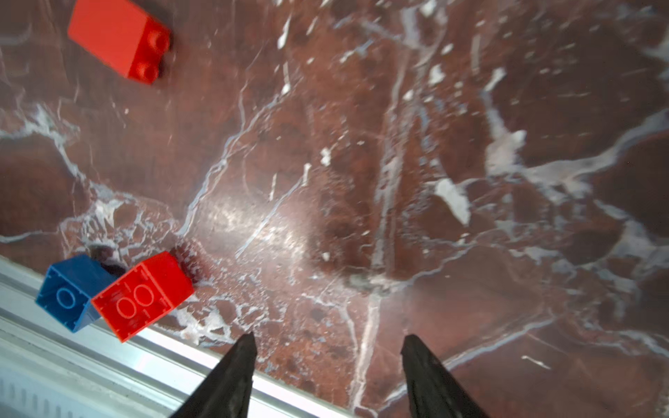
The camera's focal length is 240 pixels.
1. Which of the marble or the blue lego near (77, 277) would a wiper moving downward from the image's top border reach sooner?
the marble
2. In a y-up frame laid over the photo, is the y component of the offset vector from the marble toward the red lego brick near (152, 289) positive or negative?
negative
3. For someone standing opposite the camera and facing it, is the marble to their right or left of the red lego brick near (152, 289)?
left
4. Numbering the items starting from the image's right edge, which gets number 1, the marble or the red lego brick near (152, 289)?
the marble
